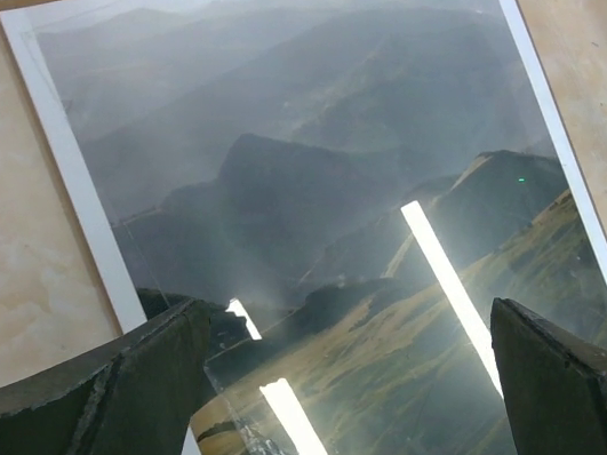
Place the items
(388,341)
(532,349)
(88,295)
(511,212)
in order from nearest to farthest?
(532,349), (88,295), (388,341), (511,212)

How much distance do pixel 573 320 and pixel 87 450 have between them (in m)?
0.309

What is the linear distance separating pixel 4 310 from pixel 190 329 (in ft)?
0.552

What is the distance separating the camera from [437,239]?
0.971 feet

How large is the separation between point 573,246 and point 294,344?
0.641ft

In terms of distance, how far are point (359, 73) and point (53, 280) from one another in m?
0.204

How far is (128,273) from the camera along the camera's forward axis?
0.264 meters

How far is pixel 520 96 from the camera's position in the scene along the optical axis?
31.9 cm

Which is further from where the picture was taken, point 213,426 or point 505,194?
point 505,194

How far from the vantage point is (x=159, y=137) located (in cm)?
27.5

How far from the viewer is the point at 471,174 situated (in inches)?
12.01

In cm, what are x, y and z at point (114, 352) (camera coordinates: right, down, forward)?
(-3.7, 2.5, 10.0)

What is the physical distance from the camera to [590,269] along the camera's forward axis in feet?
1.028

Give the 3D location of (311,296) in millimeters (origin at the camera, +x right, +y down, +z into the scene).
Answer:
(5, 39, 279)

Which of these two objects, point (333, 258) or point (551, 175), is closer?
point (333, 258)

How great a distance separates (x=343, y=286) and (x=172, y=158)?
11.8cm

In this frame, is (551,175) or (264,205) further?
(551,175)

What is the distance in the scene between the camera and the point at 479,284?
29.8 cm

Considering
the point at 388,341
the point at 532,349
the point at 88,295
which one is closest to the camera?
the point at 532,349

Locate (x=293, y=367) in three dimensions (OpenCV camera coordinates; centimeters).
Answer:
(-0.5, 7.7, 27.2)

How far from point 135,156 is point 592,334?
0.302 m

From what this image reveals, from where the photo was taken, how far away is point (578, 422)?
85mm

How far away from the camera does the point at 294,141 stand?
0.944 ft
